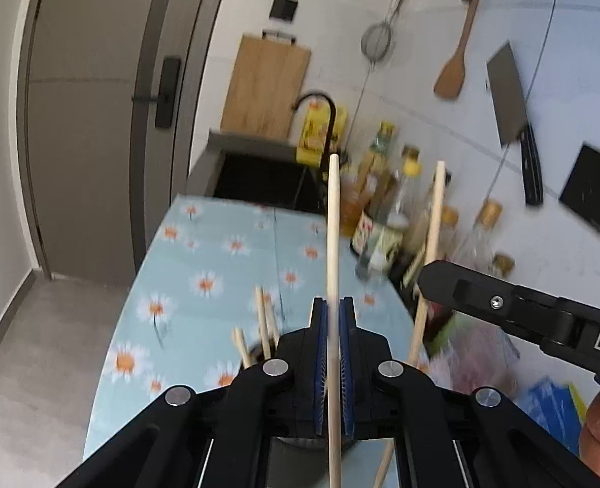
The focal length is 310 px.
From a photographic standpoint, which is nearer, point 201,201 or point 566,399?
point 566,399

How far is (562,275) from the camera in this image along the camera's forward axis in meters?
0.298

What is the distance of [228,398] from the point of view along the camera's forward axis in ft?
0.236

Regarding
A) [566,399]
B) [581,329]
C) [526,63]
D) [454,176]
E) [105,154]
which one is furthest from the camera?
[105,154]

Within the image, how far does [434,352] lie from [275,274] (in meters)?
0.306

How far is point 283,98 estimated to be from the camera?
1.062 m

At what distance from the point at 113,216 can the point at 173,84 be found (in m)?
0.669

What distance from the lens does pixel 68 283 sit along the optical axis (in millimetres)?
1427

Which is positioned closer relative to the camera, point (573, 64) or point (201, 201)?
point (573, 64)

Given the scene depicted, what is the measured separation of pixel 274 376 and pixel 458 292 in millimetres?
89

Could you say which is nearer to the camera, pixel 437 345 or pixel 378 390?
pixel 378 390

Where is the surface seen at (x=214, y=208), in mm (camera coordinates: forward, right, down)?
(716, -202, -80)

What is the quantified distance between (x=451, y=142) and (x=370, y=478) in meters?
0.602

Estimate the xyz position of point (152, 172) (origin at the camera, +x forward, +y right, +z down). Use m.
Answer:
(1.192, -0.628, -0.289)

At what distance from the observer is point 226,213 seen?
716mm

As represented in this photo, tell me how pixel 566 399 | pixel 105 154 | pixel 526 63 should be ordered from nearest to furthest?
pixel 566 399 → pixel 526 63 → pixel 105 154

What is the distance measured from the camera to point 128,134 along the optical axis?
1.088 m

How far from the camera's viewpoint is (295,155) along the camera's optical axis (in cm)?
115.3

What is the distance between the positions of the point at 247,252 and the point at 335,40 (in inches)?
33.75

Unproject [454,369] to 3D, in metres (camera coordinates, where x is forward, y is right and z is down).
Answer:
(0.364, 0.204, 0.174)

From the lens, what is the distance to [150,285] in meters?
0.468

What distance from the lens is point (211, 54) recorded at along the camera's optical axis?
95.6 centimetres

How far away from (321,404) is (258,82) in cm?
113.9
